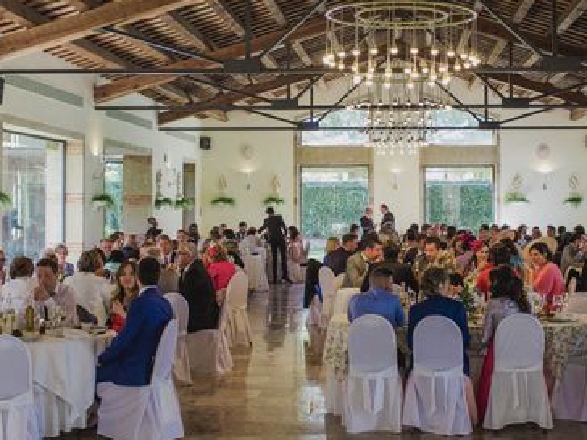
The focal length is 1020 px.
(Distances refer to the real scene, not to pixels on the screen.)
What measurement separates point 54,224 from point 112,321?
9.44m

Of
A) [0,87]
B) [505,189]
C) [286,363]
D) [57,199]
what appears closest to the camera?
[286,363]

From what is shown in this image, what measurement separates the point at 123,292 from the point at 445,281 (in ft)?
8.32

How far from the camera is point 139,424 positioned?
6.64 meters

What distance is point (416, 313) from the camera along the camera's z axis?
681cm

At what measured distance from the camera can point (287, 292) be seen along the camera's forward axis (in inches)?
702

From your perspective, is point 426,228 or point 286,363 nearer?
point 286,363

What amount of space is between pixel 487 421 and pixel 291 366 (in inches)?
123

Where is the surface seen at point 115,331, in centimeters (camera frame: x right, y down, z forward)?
(-128, 80, 749)

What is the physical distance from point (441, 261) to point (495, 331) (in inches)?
185

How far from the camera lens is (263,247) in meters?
19.9

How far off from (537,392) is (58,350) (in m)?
3.18

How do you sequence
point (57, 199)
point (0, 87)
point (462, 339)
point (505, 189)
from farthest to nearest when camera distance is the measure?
point (505, 189) → point (57, 199) → point (0, 87) → point (462, 339)

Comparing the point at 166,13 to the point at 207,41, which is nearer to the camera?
the point at 166,13

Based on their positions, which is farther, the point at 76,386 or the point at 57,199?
the point at 57,199

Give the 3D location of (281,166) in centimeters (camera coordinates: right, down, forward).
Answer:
(-30, -135, 2599)

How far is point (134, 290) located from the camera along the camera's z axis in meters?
7.80

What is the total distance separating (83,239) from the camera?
1700cm

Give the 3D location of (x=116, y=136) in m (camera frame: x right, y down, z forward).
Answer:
(-3.25, -1.55, 19.00)

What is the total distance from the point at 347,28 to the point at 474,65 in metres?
7.59

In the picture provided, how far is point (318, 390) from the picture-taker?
845 centimetres

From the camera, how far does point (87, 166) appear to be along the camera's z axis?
1712 cm

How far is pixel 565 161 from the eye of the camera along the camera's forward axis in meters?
25.1
